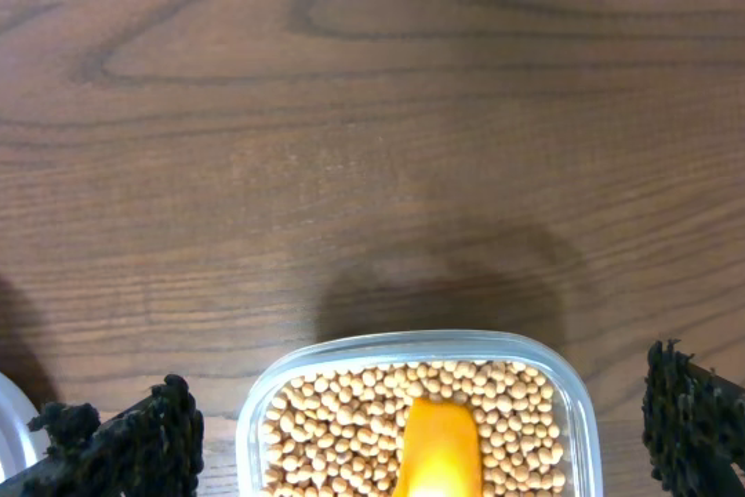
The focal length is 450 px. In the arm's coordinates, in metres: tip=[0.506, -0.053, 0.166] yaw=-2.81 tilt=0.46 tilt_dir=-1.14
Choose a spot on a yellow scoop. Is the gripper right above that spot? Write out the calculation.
Yellow scoop: pixel (442, 453)
Going straight down, the gripper lands at: (418, 330)
Offset right in the image ≈ 0.011 m
Offset up in the image ≈ -0.050 m
Image right, in the arm's axes = (cos(yaw), sin(yaw)) = (cos(-2.81), sin(-2.81)) = (-0.946, -0.326)
Image up, in the arm's axes = (-sin(yaw), cos(yaw)) = (0.326, -0.946)
Move = offset right × image right + offset up × image up = 0.011 × (-0.946, -0.326) + (-0.050) × (0.326, -0.946) = (-0.027, 0.044) m
Goal = tip + move = (0.506, -0.053) + (-0.027, 0.044) = (0.479, -0.009) m
Length of the move = √((-0.027)² + 0.044²) = 0.052 m
Lined up (within 0.02 m)? 0.052 ≥ 0.02, so no
